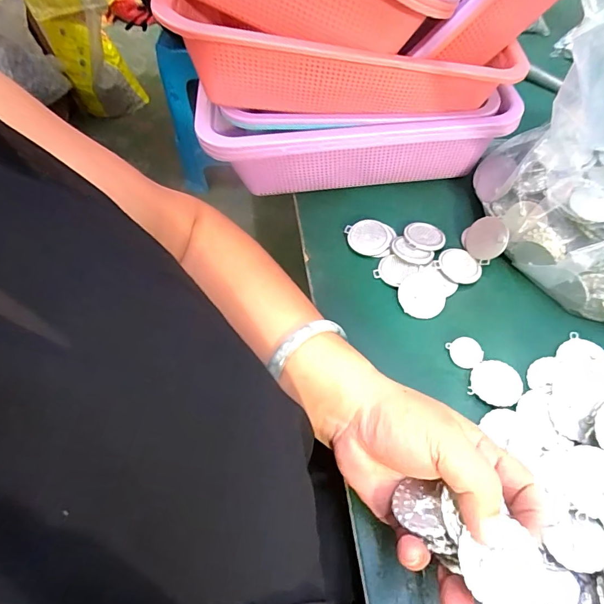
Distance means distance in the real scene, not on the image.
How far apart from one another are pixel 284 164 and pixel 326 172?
0.045 metres

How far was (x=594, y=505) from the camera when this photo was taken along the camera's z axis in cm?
22.3

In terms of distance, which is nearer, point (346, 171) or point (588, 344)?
point (588, 344)

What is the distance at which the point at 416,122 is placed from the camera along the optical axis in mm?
339

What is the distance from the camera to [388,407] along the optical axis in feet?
0.714

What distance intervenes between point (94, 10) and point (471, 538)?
1.859 m

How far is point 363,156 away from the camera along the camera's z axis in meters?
0.359

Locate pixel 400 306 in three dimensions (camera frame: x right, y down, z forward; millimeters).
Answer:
(87, 2, 341)

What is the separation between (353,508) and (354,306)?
0.497 feet

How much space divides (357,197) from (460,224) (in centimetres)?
11.2

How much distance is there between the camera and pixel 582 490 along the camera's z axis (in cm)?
22.8

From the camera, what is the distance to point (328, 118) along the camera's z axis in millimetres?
350

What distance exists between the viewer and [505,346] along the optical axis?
31.3cm

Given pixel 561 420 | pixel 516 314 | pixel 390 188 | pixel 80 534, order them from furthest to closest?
pixel 390 188, pixel 516 314, pixel 561 420, pixel 80 534

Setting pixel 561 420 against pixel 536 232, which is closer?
pixel 561 420

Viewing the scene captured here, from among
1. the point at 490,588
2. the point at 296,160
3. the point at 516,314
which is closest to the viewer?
the point at 490,588

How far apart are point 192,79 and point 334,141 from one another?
3.210ft

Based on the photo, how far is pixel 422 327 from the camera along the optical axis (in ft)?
1.083

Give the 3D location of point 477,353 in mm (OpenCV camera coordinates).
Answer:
(141, 40, 308)

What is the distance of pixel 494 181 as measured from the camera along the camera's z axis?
369 millimetres

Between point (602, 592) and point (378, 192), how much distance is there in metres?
0.359

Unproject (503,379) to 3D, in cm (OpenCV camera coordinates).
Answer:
(15.5, 5.8, 29.5)
